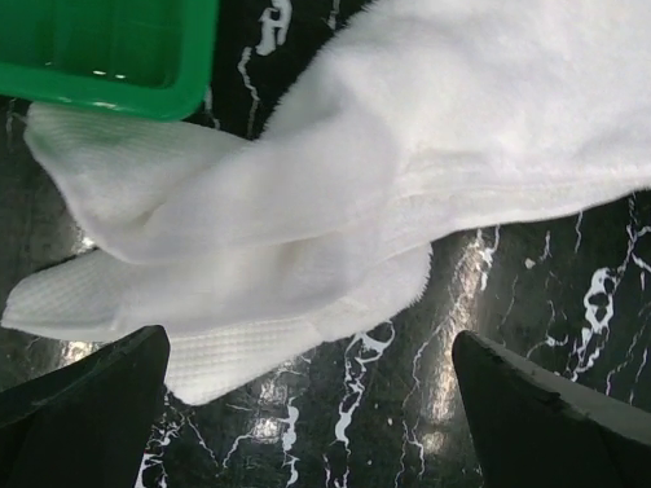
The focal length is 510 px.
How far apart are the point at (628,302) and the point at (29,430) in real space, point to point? 36.8 cm.
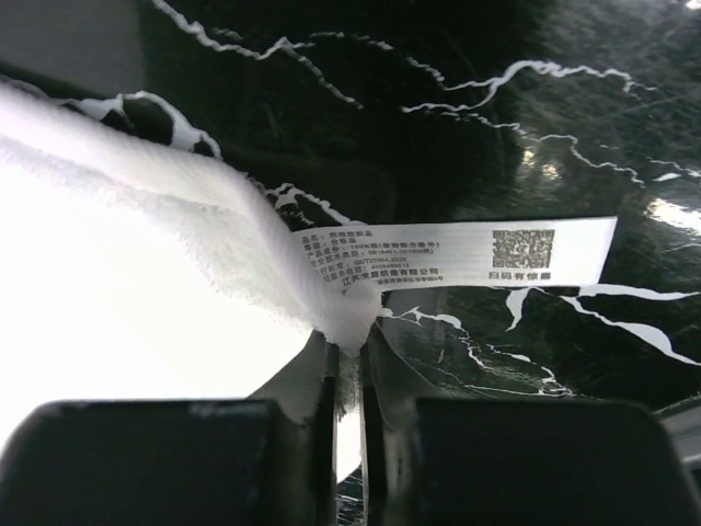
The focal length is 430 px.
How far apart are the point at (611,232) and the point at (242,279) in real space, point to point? 10.7 cm.
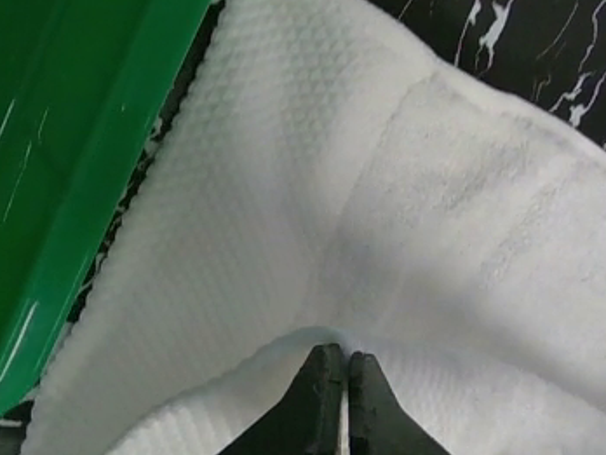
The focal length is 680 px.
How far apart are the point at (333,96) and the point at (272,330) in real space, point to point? 8.8 cm.
